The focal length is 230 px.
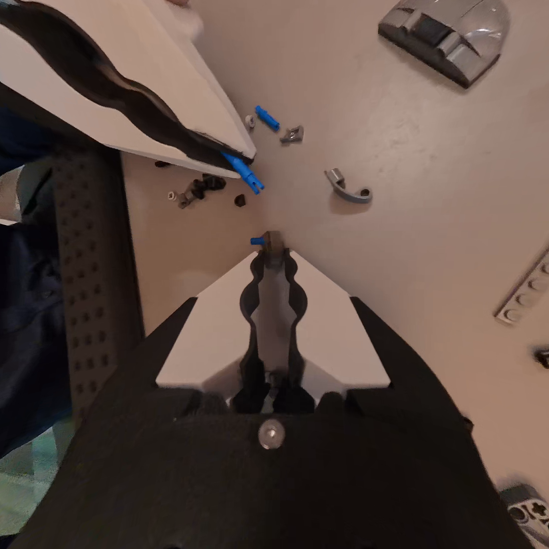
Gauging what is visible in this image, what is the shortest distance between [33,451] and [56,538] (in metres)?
2.738

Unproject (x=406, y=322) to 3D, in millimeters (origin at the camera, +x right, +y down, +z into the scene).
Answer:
(71, 26, 125)

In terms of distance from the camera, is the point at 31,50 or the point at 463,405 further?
the point at 463,405

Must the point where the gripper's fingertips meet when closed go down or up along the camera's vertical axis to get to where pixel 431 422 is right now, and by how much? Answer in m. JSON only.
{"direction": "down", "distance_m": 0.050}

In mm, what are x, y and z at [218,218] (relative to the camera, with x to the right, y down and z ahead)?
(-45, -45, 185)

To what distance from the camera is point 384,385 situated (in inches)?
2.49

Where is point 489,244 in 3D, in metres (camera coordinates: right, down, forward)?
(0.103, -0.015, 0.111)

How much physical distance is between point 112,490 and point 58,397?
41.2cm

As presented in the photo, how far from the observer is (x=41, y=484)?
166.0 centimetres

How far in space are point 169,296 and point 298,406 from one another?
13.9cm

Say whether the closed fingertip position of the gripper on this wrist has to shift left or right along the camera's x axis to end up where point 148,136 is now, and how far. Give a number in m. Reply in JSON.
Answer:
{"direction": "left", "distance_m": 0.052}

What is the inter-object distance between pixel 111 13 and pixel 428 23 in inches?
5.62

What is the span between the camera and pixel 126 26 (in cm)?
6.9

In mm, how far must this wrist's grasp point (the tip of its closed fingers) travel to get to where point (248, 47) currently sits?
165

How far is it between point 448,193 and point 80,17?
6.34 inches

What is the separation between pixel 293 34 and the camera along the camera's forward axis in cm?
16.2

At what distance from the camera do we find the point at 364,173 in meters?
0.138

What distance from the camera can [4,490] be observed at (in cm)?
186.1

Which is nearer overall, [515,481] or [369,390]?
[369,390]

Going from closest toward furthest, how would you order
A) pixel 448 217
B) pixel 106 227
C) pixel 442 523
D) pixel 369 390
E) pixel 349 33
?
pixel 442 523, pixel 369 390, pixel 448 217, pixel 349 33, pixel 106 227

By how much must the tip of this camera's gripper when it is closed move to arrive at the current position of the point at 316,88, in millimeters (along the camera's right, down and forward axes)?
(28, -109, 0)

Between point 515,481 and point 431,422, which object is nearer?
point 431,422

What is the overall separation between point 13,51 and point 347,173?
0.153m

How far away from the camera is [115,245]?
0.220m

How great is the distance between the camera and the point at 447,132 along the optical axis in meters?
0.120

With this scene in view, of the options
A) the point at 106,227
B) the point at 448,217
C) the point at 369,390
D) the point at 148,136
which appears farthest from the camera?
the point at 106,227

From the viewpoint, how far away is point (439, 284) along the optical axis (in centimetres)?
11.9
